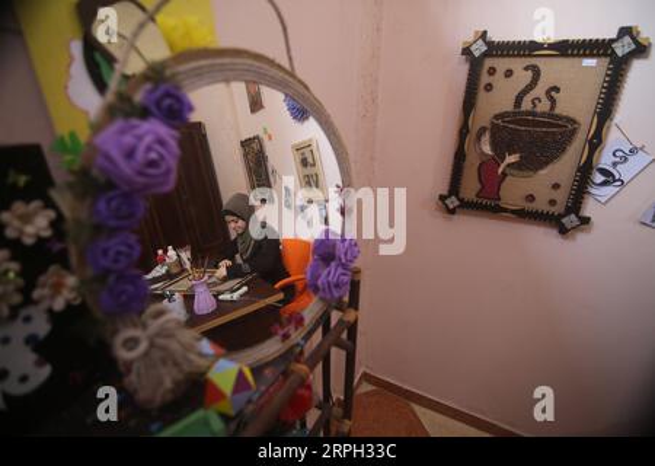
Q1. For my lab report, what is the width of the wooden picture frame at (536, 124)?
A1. About 46.5 centimeters.

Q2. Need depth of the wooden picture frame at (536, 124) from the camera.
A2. Roughly 109.0 centimeters.

